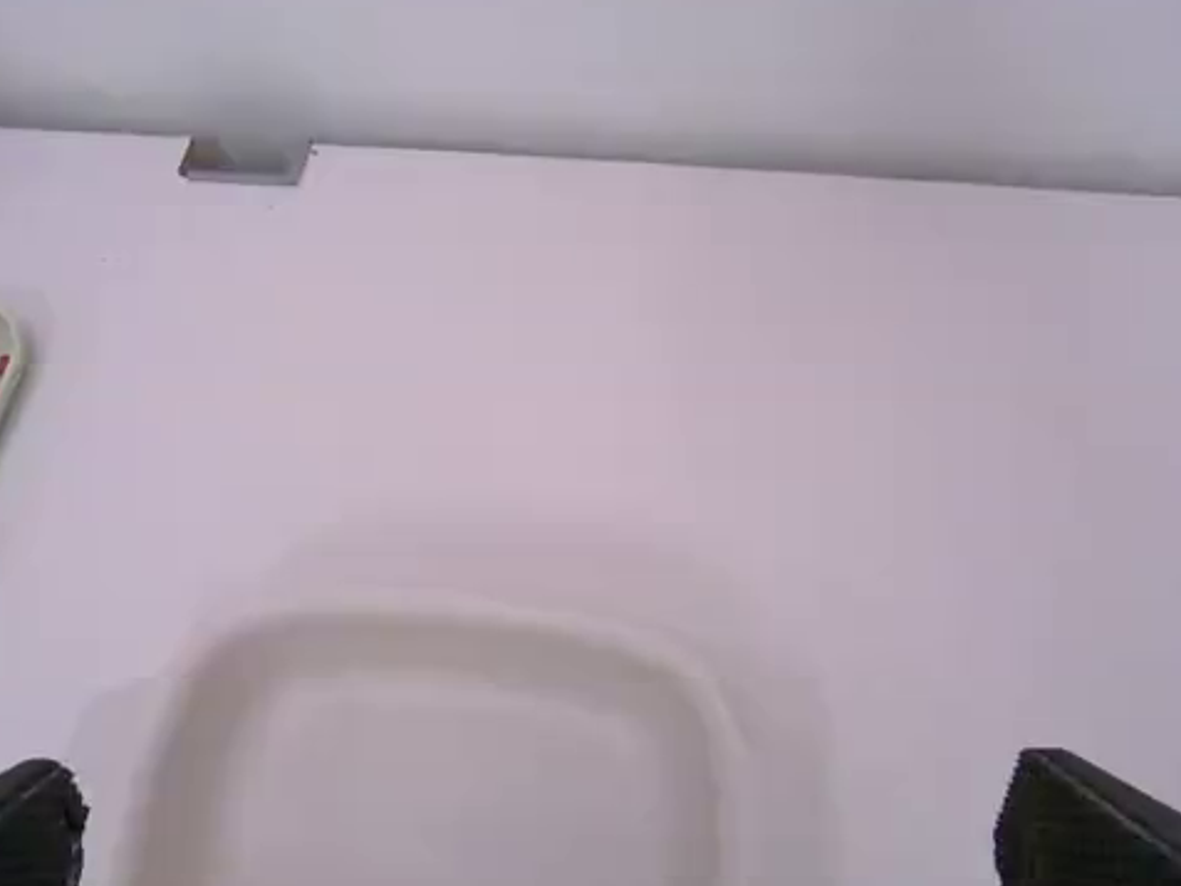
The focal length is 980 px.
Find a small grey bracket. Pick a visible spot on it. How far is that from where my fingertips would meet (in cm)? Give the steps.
Where the fingertips would meet: pixel (547, 810), depth ≈ 9.5 cm
Small grey bracket: pixel (216, 159), depth ≈ 51.4 cm
Forward = object depth − fingertip depth = 51.4 − 9.5 = 41.9 cm
Right of the fingertips ≈ -17.3 cm
Down from the fingertips ≈ -19.2 cm
Total distance = √(forward² + right² + down²) = √(41.9² + (-17.3)² + (-19.2)²) = 49.2 cm
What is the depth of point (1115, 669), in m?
0.354
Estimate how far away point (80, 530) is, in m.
0.393
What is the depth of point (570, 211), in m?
0.479
